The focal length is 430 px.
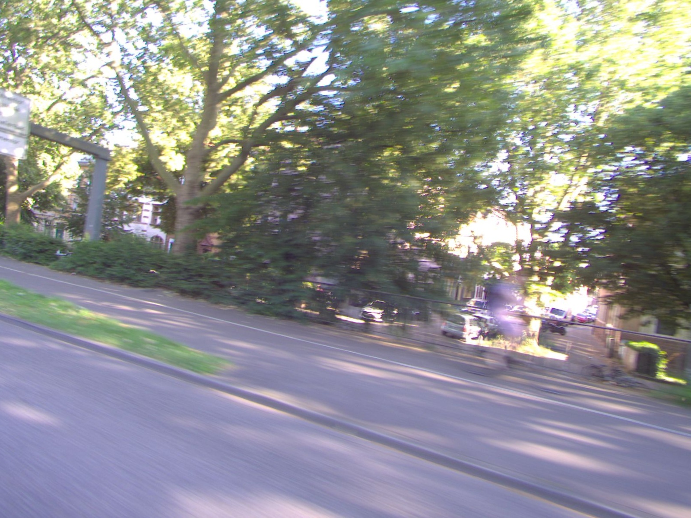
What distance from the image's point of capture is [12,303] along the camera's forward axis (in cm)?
808

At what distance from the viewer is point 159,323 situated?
315 inches

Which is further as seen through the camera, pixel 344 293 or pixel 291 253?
pixel 291 253

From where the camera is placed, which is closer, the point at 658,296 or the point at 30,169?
the point at 658,296

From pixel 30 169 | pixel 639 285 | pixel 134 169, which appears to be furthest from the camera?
pixel 30 169

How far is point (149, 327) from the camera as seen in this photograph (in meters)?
7.54

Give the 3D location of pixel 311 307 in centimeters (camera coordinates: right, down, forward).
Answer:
(-83, 113, 1027)

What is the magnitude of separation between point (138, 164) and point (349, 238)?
2406 centimetres

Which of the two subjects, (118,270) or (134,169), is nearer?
(118,270)

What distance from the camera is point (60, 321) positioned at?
23.0 ft

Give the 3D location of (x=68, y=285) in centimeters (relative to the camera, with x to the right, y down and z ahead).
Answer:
(-811, 75, 1207)

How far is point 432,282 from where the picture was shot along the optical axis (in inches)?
415

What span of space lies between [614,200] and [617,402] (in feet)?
55.3

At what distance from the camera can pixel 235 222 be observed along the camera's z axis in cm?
1377

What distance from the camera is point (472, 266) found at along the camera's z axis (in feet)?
32.9

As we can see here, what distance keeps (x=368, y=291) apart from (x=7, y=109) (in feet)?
40.7

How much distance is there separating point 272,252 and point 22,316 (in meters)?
5.53

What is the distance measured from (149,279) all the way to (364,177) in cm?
729

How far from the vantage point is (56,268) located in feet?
50.7

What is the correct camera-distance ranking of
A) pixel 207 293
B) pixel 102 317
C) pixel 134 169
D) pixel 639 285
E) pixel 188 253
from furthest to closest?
pixel 134 169, pixel 639 285, pixel 188 253, pixel 207 293, pixel 102 317

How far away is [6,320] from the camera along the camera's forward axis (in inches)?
275

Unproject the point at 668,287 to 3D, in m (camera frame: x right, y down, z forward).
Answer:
(13.00, 1.13, 17.87)

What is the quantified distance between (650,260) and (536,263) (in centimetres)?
685
